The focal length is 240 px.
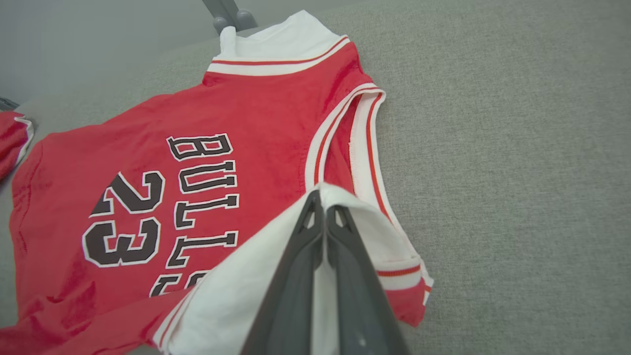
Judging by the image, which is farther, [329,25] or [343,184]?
[329,25]

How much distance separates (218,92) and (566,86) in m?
0.325

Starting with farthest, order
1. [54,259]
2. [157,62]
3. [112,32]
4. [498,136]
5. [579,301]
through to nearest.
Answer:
[112,32] > [157,62] > [54,259] > [498,136] > [579,301]

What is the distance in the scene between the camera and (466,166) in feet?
0.589

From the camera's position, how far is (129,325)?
0.599 feet

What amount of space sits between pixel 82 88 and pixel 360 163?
458 millimetres

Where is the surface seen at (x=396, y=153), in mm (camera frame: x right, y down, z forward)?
(66, -18, 195)

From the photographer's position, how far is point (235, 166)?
0.224m

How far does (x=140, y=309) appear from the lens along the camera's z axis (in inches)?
7.36

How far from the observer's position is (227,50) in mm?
278

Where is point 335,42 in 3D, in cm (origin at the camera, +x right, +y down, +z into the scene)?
(2.1, -13.7, 24.7)

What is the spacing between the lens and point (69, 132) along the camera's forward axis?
0.314m

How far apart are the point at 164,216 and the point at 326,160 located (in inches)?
6.18

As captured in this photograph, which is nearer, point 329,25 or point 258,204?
point 258,204

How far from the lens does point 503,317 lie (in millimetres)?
143

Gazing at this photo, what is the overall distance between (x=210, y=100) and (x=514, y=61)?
11.83 inches

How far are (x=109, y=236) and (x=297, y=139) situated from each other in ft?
0.665

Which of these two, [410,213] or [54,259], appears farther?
[54,259]

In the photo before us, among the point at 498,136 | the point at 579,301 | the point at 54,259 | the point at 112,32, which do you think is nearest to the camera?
the point at 579,301

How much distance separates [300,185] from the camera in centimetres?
20.0

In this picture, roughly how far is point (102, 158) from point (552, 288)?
1.397ft

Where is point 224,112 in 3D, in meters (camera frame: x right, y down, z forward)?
(-0.096, -0.068, 0.257)

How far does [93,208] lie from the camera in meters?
0.242
